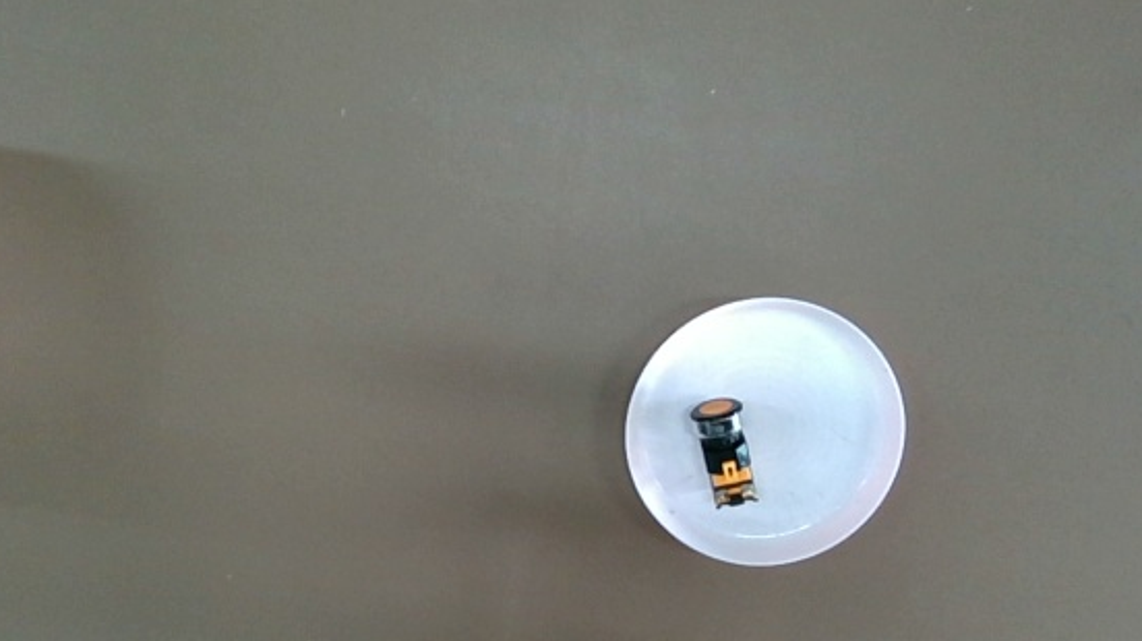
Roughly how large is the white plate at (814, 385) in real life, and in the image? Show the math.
Physical span: about 18.5 cm
Opposite edges: (668, 528), (862, 333)
Apparent span = sqrt((862 - 668)^2 + (528 - 333)^2) = 275 px
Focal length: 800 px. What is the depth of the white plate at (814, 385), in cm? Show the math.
Depth = focal length * physical span / apparent span = 800 * 18.5 / 275 = 53.8 cm
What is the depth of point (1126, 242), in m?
0.511
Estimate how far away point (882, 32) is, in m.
0.493
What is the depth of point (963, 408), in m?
0.544
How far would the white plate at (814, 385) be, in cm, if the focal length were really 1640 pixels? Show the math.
Depth = focal length * physical span / apparent span = 1640 * 18.5 / 275 = 110.3 cm
